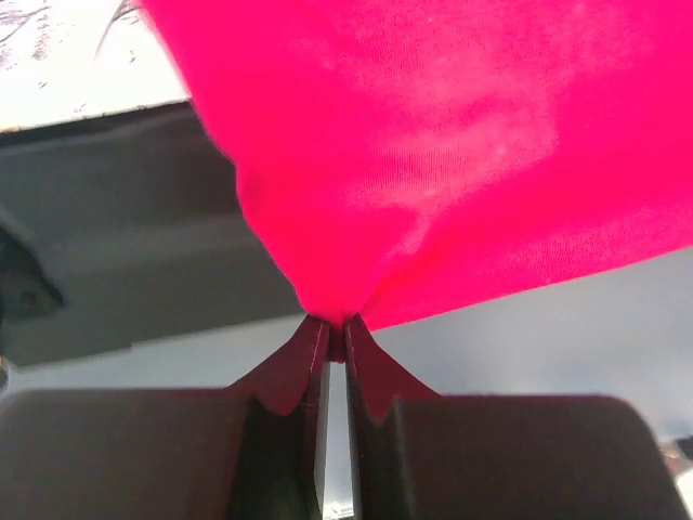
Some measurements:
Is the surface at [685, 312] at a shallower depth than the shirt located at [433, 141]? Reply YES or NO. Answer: NO
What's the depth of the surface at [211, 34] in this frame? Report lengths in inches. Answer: 4.9 in
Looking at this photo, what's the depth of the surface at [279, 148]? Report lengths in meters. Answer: 0.141 m
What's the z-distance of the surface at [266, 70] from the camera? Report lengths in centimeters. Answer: 13.1 cm
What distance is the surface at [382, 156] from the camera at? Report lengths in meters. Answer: 0.142 m
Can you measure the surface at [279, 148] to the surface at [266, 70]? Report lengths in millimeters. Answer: 24 mm
